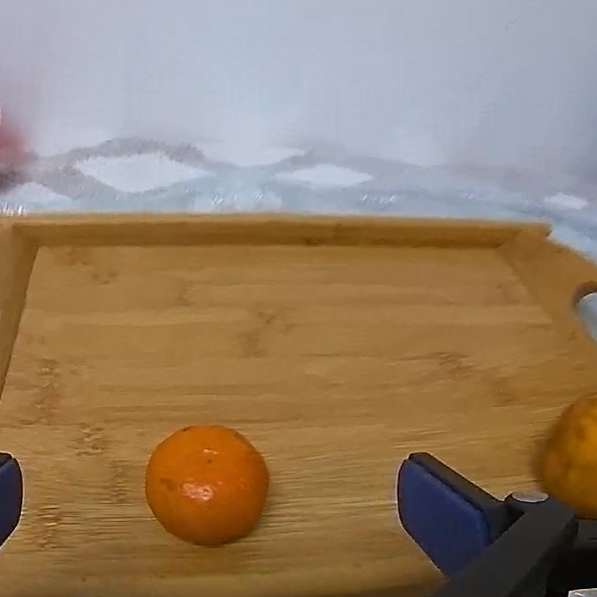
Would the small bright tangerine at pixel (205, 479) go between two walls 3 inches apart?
yes
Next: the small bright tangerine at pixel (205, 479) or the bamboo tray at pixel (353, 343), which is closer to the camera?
the small bright tangerine
